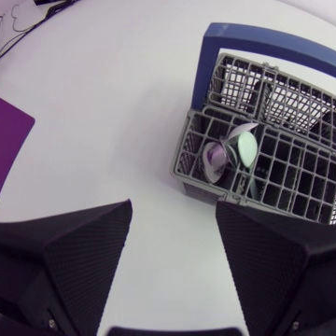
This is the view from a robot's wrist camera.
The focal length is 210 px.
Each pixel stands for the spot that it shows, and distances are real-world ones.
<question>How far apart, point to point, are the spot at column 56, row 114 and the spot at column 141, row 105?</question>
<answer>17.2 cm</answer>
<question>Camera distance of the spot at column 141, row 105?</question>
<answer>33.5 cm</answer>
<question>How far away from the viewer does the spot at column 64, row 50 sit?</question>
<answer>41.5 cm</answer>
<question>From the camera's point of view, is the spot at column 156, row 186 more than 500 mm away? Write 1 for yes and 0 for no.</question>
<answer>0</answer>
